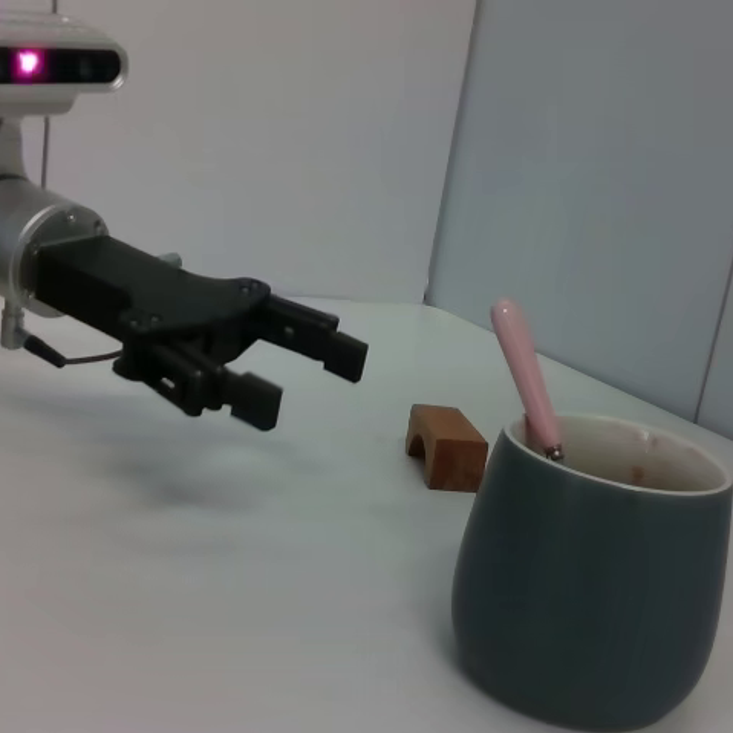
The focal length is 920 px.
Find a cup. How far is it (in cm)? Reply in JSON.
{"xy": [592, 588], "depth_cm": 28.4}
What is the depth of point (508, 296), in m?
0.92
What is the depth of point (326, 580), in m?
0.38
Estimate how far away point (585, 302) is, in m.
0.83
